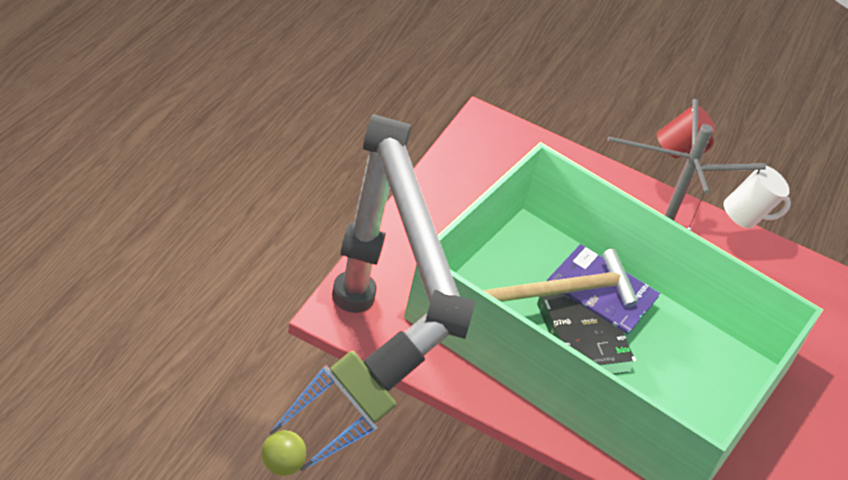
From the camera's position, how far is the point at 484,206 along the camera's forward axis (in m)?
2.386

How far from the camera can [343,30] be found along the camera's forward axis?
3.985m

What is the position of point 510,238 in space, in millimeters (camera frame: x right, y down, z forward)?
(167, -3, 2543)

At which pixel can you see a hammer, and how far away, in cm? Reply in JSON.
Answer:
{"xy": [574, 284], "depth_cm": 236.3}

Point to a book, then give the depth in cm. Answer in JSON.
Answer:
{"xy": [604, 296], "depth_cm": 241.8}

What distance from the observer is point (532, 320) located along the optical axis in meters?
2.406

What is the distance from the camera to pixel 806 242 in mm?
3666

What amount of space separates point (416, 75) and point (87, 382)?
144.0cm

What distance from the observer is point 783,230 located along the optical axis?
3685 millimetres

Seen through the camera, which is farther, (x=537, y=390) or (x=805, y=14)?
(x=805, y=14)

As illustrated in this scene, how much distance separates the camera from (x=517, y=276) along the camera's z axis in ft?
8.125

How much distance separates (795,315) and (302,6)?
215.9 cm

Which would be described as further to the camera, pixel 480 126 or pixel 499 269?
pixel 480 126

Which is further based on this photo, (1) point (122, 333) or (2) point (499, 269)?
(1) point (122, 333)

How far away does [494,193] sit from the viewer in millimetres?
2394

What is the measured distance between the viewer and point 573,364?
2.160 m

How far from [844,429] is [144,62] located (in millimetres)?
2241

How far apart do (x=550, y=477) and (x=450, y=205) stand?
0.762 meters

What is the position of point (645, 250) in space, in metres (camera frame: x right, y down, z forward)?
(0.417, 0.020, 2.472)
